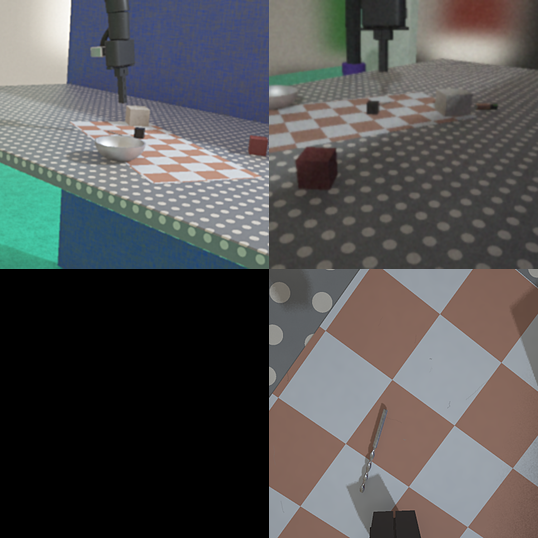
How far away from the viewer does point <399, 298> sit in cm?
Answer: ~17.7 centimetres
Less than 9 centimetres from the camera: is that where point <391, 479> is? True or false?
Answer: false
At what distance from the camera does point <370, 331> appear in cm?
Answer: ~17.7 centimetres
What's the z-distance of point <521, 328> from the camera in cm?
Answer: ~18.7 centimetres
